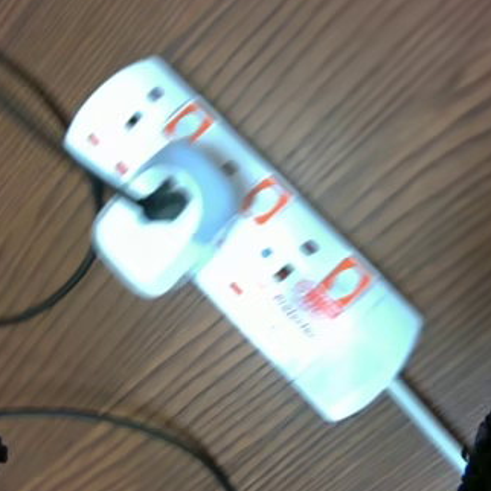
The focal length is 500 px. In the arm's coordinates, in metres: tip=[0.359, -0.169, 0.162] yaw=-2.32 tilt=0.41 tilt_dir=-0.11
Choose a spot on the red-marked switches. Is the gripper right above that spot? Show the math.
Red-marked switches: pixel (261, 195)
Spot straight below the gripper: (313, 306)
Offset right in the image: about -0.027 m
Offset up in the image: about 0.053 m
Image right, in the arm's axes = (cos(yaw), sin(yaw)) = (cos(-2.32), sin(-2.32)) = (-0.681, -0.732)
Image up, in the arm's axes = (-sin(yaw), cos(yaw)) = (0.732, -0.681)
Move = offset right * image right + offset up * image up = -0.027 * (-0.681, -0.732) + 0.053 * (0.732, -0.681) = (0.057, -0.016) m
New position = tip + move = (0.359, -0.169) + (0.057, -0.016) = (0.416, -0.185) m
Length of the move = sqrt(0.057^2 + (-0.016)^2) = 0.059 m
Lined up (within 0.02 m)? 0.059 >= 0.02, so no
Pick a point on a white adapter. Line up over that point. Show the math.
White adapter: pixel (154, 234)
Spot straight below the gripper: (313, 306)
Offset right in the image: about -0.067 m
Offset up in the image: about 0.034 m
Image right, in the arm's axes = (cos(yaw), sin(yaw)) = (cos(-2.32), sin(-2.32)) = (-0.681, -0.732)
Image up, in the arm's axes = (-sin(yaw), cos(yaw)) = (0.732, -0.681)
Move = offset right * image right + offset up * image up = -0.067 * (-0.681, -0.732) + 0.034 * (0.732, -0.681) = (0.071, 0.026) m
New position = tip + move = (0.359, -0.169) + (0.071, 0.026) = (0.430, -0.143) m
Length of the move = sqrt(0.071^2 + 0.026^2) = 0.076 m
Lined up to begin with (within 0.02 m)? 0.076 >= 0.02, so no
